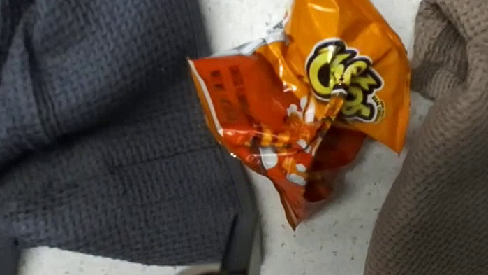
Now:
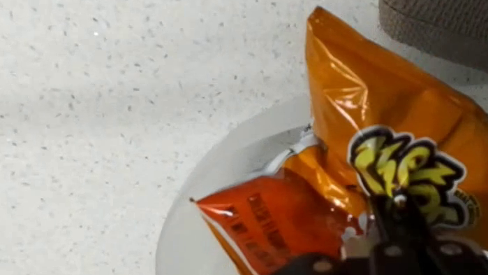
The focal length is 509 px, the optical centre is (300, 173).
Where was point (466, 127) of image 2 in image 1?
moved
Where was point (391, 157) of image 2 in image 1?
moved
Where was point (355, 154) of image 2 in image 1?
moved
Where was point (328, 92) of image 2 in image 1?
moved
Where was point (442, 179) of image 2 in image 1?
moved
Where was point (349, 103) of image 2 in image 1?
moved
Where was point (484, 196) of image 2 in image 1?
moved
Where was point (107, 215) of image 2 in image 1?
out of view
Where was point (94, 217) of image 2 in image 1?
out of view
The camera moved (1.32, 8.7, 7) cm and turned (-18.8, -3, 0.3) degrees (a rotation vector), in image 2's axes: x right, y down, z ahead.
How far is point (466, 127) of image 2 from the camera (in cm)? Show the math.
Match in image 1: it moved, so can't triangulate
Estimated depth ~ 15.1 cm
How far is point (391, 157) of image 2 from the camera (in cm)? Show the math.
Match in image 1: it moved, so can't triangulate
Estimated depth ~ 15.3 cm
